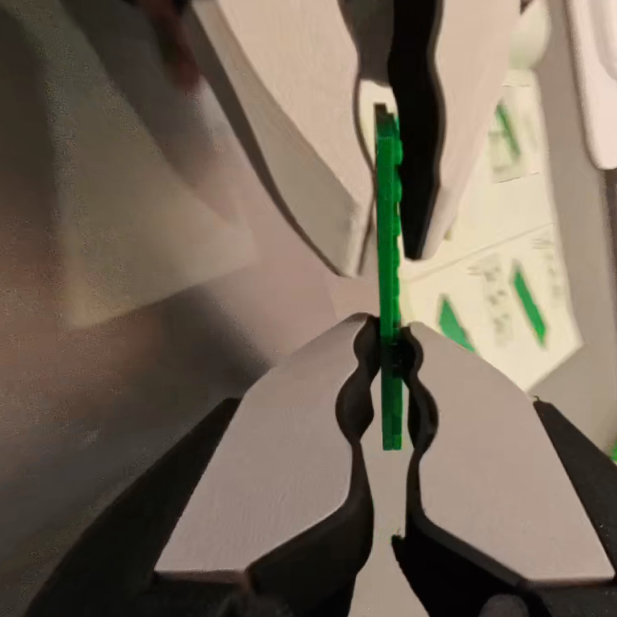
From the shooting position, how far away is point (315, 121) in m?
0.087

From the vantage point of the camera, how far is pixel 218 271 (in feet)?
0.565

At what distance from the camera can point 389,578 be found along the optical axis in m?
0.202

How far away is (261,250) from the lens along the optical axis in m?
0.182

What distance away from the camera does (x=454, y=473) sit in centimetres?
7.2

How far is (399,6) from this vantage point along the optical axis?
0.102 meters

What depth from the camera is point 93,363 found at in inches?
5.81

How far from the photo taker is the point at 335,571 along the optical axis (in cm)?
6.7
